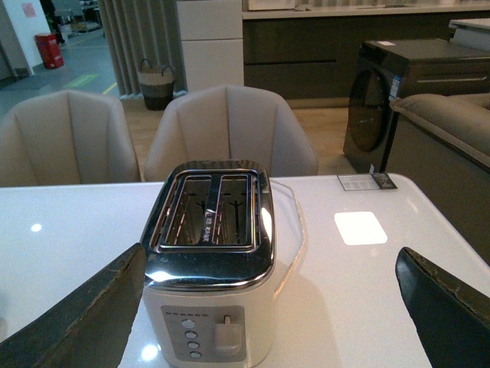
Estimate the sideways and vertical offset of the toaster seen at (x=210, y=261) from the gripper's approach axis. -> 4.2 cm left, then 14.6 cm down.
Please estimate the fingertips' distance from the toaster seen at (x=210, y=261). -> 21.4 cm.
